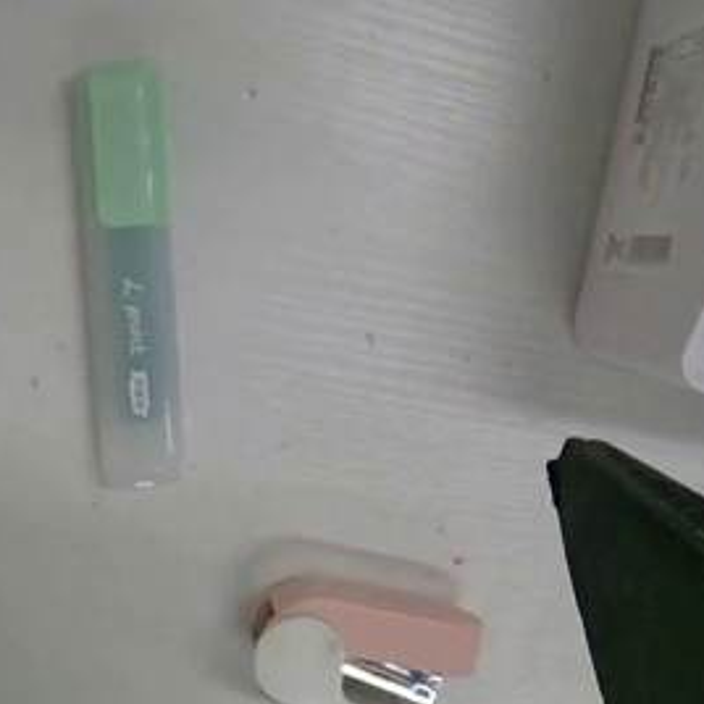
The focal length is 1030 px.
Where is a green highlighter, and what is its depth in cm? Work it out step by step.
Pixel: (119, 98)
Edge pixels: (116, 61), (140, 483)
Span in pixels = sqrt((140 - 116)^2 + (483 - 61)^2) = 423 px
Physical span ≈ 11.9 cm
Distance = focal length * physical span / span in pixels = 1030 * 11.9 / 423 = 29.0 cm
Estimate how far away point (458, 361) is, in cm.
30.8
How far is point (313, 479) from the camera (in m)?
0.31
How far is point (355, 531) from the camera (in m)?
0.31
